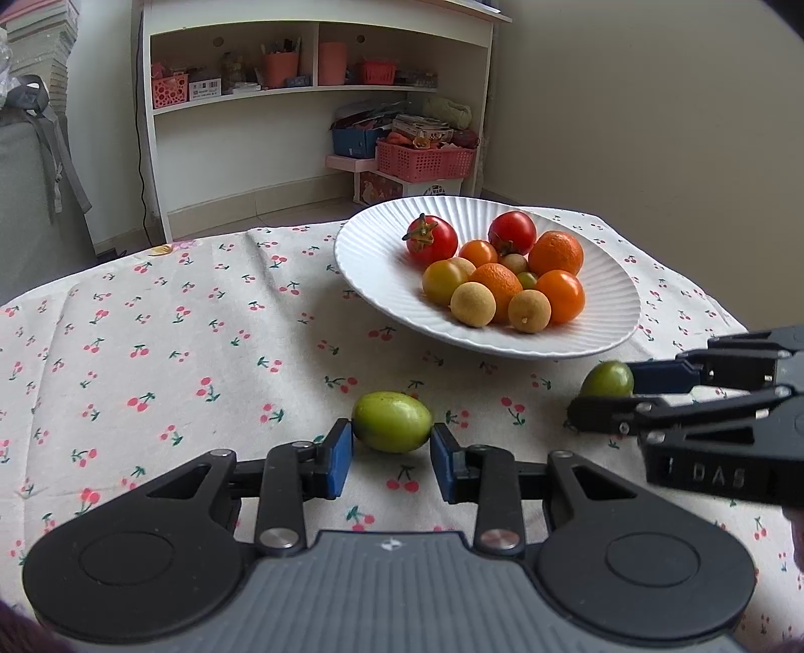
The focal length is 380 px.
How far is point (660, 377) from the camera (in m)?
0.157
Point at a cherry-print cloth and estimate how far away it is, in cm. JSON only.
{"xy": [138, 363], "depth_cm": 19.2}
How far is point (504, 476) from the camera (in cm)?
8.4
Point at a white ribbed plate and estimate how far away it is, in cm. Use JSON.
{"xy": [370, 248], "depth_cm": 24.9}
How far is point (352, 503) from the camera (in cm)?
14.5
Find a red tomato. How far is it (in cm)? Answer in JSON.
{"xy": [512, 232], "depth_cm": 26.4}
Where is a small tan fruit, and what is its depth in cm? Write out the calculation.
Location: (473, 305)
Endpoints: (454, 291), (492, 317)
Apparent size = √((492 − 454)² + (317 − 291)²) = 46 px
Actual size ≈ 2.5 cm
Distance from the camera = focal length × actual size ÷ apparent size = 380 × 2.5 ÷ 46 = 20.7 cm
